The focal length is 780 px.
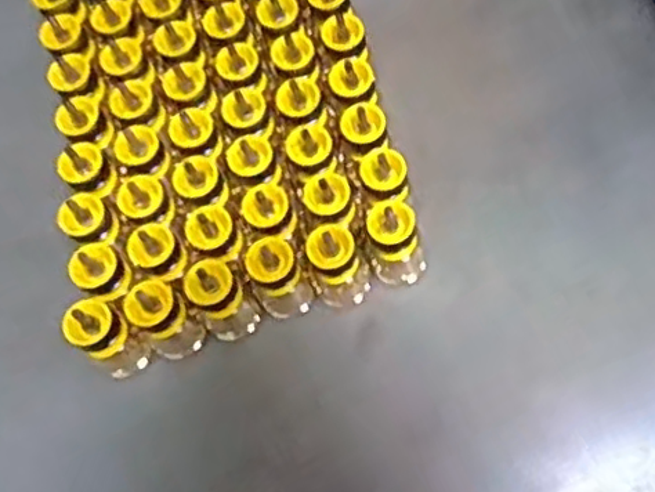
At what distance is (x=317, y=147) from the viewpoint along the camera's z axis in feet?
1.44

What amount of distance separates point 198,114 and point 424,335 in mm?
178

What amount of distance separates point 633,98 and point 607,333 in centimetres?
15.2

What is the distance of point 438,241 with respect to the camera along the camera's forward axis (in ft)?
1.48

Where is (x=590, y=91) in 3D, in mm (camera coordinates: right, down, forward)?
(164, -96, 475)

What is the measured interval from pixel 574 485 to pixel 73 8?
407mm

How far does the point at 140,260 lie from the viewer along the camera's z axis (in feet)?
1.38

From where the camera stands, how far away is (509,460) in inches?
15.69

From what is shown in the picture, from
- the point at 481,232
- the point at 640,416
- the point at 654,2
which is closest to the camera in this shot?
the point at 640,416

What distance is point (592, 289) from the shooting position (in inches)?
16.71

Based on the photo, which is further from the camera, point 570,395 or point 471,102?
point 471,102

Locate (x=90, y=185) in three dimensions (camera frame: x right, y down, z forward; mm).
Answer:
(-131, -34, 451)

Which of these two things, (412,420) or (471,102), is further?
(471,102)

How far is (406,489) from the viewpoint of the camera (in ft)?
1.33

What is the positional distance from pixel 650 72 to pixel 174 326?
323 millimetres

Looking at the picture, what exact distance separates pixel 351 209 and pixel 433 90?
110mm

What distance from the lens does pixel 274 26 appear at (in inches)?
18.63

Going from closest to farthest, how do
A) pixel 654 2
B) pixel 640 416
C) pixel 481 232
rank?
pixel 640 416 < pixel 481 232 < pixel 654 2

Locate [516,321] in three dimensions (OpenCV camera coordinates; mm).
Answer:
(104, 41, 424)

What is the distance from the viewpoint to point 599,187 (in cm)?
44.5

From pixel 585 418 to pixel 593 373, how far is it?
0.079 ft

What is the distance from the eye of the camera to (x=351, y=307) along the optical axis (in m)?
0.45

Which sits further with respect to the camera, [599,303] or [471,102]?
[471,102]
